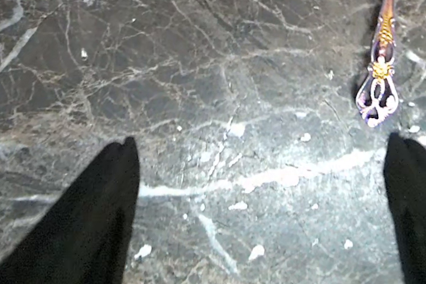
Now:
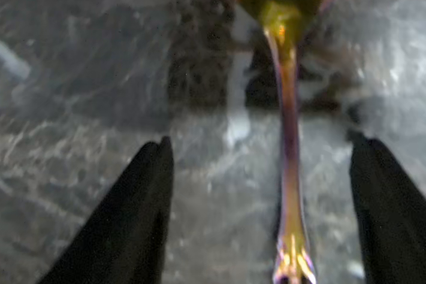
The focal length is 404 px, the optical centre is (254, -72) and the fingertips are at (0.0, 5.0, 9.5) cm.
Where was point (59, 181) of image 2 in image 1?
out of view
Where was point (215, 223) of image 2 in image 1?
[339, 15]
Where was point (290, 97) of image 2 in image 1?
out of view
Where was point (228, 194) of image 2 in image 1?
out of view
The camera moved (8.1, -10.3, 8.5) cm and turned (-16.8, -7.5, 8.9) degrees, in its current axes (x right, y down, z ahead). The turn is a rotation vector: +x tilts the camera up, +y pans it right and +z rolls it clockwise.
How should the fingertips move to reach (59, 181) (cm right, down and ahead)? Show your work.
In image 1: out of view, so can't triangulate
Depth ≈ 11.0 cm
Right of the camera ≈ -5.3 cm
Down from the camera ≈ 6.5 cm
From the fingertips = (right, down, depth) - fingertips = (-5.3, 6.5, 11.0) - (0.0, 5.0, 9.5) = (-5.3, 1.5, 1.5) cm
Between the fingers? no
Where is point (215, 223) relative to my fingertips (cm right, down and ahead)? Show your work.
In image 1: (339, 15)
Lens distortion: small
With the camera's turn undone = (339, 15) rotated by (16.8, 7.5, -8.9) degrees = (398, -122)
Disparity in y = -122 - 223 = -345 px
Pixels from centre = -122 - (-72) = -50 px
Depth = (focal length * move down - pixels from centre * move ahead) / disparity = (404 * (-10.3) - (-50) * 8.5) / (-345) = (-4161.2 - (-425)) / (-345) = -3736.2 / (-345) = 10.8 cm
Right of the camera ≈ -1.0 cm
Down from the camera ≈ 7.4 cm
From the fingertips = (right, down, depth) - fingertips = (-1.0, 7.4, 10.8) - (0.0, 5.0, 9.5) = (-1.0, 2.4, 1.3) cm
Between the fingers? no
